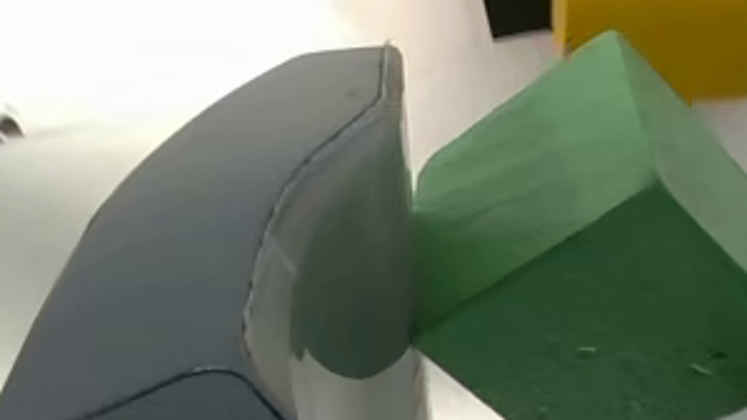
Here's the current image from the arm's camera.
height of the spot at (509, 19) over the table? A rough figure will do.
0.00 metres
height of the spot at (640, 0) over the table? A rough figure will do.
0.08 metres
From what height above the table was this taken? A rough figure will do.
0.26 metres
